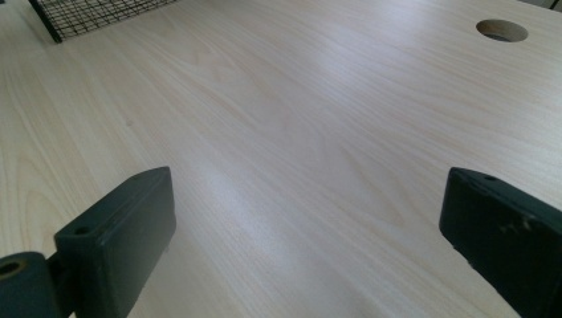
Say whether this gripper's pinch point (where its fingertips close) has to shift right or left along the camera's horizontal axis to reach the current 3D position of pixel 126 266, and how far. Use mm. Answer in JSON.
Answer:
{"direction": "left", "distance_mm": 45}

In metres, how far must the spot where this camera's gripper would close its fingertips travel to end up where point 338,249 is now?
0.07

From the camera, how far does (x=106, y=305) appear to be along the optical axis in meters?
0.06

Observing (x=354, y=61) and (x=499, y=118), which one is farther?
(x=354, y=61)

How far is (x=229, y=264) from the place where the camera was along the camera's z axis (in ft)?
0.53

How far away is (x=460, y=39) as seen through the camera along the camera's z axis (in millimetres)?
302

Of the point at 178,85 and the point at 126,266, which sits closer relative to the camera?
the point at 126,266

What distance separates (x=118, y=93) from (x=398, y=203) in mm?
256

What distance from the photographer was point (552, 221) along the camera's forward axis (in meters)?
0.06

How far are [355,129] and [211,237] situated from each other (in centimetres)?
13.3

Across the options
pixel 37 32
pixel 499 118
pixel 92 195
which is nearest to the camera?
pixel 92 195

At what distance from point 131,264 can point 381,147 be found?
0.18 metres

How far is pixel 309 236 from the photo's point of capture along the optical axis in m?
0.17

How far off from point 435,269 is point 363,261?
0.04 meters

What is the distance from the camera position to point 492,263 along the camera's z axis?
2.88 inches

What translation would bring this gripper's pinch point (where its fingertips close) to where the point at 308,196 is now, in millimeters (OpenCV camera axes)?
(9, 18, 76)

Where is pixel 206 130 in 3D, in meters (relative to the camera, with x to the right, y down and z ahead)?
(-0.059, -0.022, 0.230)

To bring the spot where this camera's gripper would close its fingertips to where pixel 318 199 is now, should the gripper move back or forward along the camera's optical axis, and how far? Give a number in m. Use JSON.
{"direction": "forward", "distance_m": 0.074}

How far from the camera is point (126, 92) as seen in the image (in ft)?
0.88

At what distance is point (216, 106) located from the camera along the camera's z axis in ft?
0.81

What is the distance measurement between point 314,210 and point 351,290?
5.1 cm

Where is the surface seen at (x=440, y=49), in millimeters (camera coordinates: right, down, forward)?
(163, -111, 291)

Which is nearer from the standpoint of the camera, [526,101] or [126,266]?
[126,266]

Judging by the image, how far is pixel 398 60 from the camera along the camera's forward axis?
283 millimetres

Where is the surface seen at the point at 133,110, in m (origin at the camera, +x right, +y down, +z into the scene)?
(-0.128, -0.042, 0.249)

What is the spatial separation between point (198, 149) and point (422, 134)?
0.17 meters

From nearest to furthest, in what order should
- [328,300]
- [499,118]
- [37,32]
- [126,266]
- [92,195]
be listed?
[126,266] < [328,300] < [92,195] < [499,118] < [37,32]
